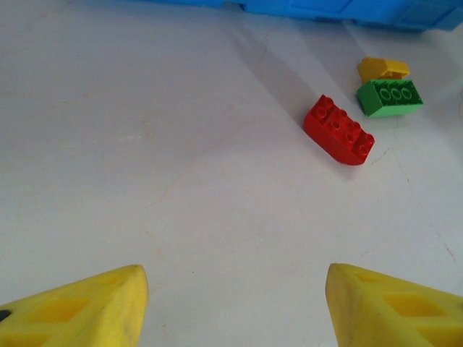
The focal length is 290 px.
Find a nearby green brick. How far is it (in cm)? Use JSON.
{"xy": [389, 97], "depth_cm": 27.7}
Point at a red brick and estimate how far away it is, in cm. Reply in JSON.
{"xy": [338, 130], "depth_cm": 23.7}
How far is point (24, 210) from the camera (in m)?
0.159
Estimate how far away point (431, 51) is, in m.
0.382
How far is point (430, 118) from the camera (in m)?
0.326
